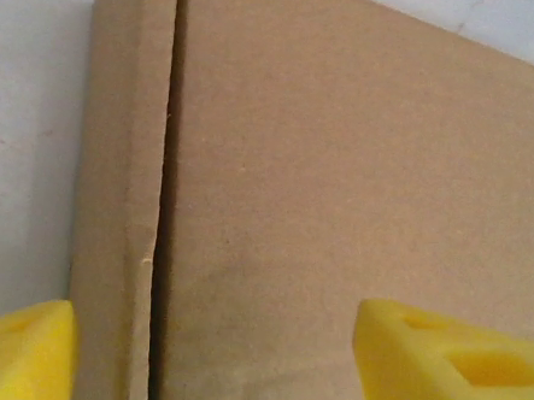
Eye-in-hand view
Using the gripper's own axes, the move from the fingertips to the box at (301,151) is 0.022 metres to the right, 0.019 metres up and 0.040 metres forward.
